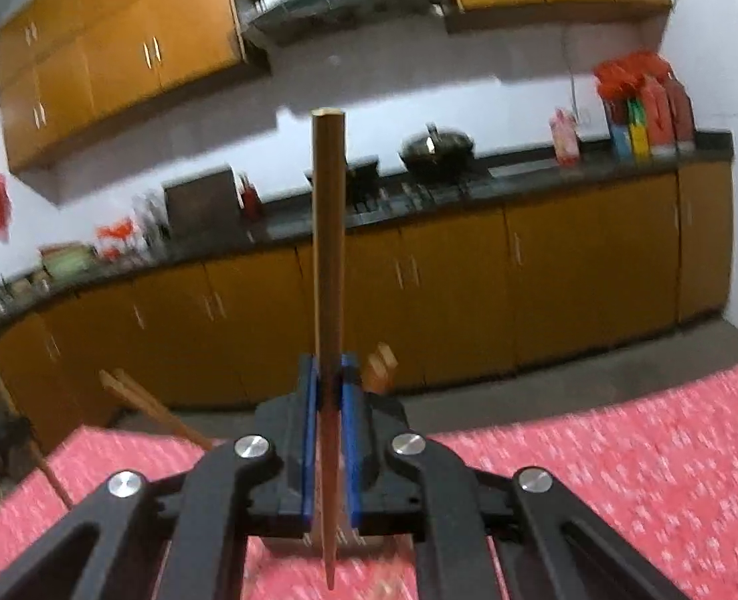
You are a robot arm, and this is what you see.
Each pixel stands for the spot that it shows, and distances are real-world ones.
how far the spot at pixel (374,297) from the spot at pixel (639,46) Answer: 1.98m.
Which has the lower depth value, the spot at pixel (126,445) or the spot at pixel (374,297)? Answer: The spot at pixel (126,445).
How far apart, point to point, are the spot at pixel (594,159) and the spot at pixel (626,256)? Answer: 0.49m.
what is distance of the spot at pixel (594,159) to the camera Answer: 1.58m.
